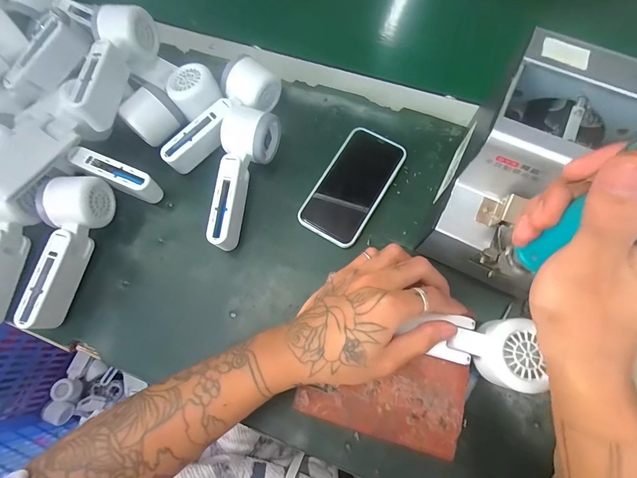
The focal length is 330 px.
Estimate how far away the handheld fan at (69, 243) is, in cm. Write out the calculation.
Opposite edges: (80, 176), (52, 328)
Physical size parallel to the image plane ~ 16.6 cm
Apparent size = sqrt((80 - 52)**2 + (328 - 176)**2) = 155 px
Distance = focal length * physical size / apparent size = 330 * 16.6 / 155 = 35.3 cm
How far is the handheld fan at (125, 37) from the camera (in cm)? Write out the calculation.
Opposite edges: (69, 2), (146, 69)
Physical size parallel to the image plane ~ 12.0 cm
Apparent size = sqrt((146 - 69)**2 + (69 - 2)**2) = 102 px
Distance = focal length * physical size / apparent size = 330 * 12.0 / 102 = 38.8 cm
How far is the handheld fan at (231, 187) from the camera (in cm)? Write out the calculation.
Opposite edges: (257, 109), (222, 250)
Physical size parallel to the image plane ~ 16.4 cm
Apparent size = sqrt((257 - 222)**2 + (250 - 109)**2) = 145 px
Distance = focal length * physical size / apparent size = 330 * 16.4 / 145 = 37.3 cm
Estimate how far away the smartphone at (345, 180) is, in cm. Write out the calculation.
Opposite edges: (382, 136), (320, 236)
Physical size parallel to the image plane ~ 13.8 cm
Apparent size = sqrt((382 - 320)**2 + (236 - 136)**2) = 118 px
Distance = focal length * physical size / apparent size = 330 * 13.8 / 118 = 38.6 cm
